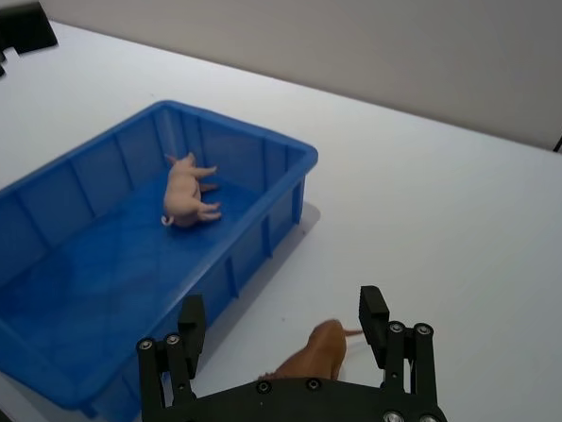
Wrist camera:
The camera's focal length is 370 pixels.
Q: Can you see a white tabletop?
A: Yep
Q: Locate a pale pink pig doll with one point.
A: x=186, y=188
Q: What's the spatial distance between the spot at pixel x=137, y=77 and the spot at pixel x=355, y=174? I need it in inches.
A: 16 inches
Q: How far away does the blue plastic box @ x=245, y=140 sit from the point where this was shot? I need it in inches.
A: 13 inches
